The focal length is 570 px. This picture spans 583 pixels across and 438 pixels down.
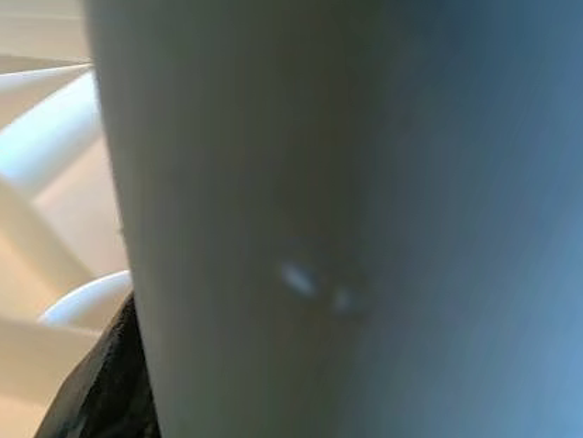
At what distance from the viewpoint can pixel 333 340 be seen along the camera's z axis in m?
0.054

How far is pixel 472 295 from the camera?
5.0cm

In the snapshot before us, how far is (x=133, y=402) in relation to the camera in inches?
2.40

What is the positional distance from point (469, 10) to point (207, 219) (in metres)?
0.029

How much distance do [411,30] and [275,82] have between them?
0.038ft

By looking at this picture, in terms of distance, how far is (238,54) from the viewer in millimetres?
47

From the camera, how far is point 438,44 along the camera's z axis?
0.042 m

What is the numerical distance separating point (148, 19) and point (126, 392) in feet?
0.127

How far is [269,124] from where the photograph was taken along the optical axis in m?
0.048

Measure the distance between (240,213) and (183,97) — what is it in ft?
0.038

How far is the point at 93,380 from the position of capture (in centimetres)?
6.3

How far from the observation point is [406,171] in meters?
0.046

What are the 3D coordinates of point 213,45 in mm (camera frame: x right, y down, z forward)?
(-7, -15, 47)

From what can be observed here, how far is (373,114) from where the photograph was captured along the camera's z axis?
0.045 m

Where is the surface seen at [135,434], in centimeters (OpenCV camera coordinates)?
(-1.6, 2.2, 5.9)

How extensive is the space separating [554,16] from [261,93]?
23mm

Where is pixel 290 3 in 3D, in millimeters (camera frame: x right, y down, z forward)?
(0, -17, 44)
